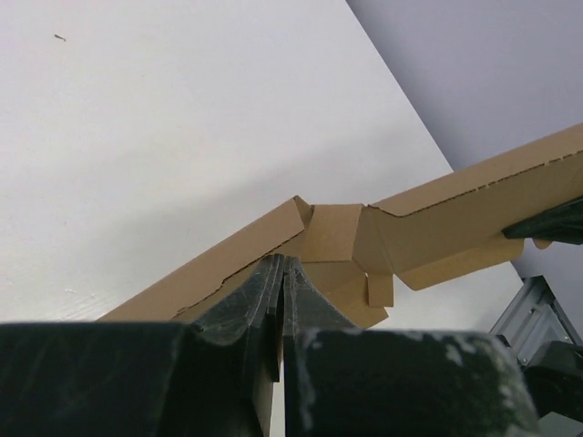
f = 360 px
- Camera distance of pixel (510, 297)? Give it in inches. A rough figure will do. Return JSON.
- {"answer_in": 26}
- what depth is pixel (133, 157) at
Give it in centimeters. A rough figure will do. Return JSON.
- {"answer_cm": 40}
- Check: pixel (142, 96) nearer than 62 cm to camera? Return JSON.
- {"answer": true}
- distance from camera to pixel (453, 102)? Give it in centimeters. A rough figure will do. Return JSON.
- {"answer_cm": 71}
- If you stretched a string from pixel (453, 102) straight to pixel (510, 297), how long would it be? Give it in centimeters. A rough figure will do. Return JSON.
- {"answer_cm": 39}
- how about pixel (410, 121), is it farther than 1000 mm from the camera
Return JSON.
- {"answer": false}
